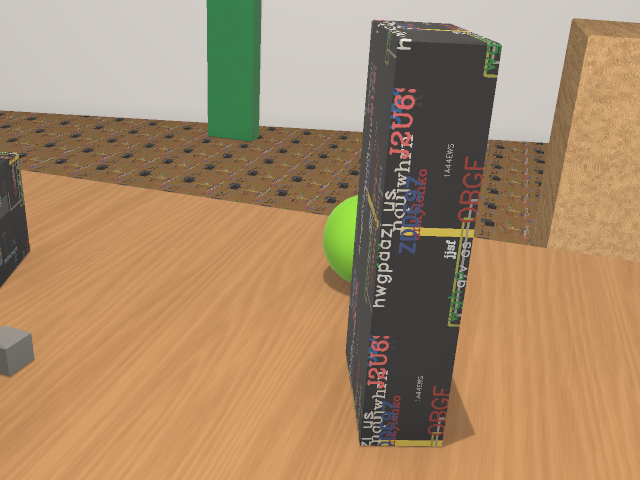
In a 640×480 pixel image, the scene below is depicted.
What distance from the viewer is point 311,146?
3238 mm

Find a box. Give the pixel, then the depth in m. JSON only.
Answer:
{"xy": [415, 223], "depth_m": 0.268}

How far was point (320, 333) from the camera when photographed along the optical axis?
400 mm

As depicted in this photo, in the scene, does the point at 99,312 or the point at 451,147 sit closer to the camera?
the point at 451,147

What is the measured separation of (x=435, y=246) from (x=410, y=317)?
3.3 centimetres

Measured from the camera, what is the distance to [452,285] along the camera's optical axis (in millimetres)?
279

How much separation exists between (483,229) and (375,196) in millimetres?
2117

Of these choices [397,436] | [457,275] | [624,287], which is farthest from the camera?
[624,287]

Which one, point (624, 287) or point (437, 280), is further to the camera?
point (624, 287)

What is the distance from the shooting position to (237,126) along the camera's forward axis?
3.25 metres

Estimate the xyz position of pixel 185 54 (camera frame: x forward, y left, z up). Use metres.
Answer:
(3.445, 0.681, 0.940)

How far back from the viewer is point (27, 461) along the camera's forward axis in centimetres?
28.8

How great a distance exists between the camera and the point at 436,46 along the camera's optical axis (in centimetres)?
24.2

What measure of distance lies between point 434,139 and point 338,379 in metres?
0.15

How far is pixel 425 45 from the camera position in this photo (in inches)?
9.51

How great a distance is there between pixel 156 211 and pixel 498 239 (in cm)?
183.2

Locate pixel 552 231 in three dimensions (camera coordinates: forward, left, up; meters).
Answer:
(1.404, -0.480, 0.018)

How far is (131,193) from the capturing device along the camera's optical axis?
2.001ft
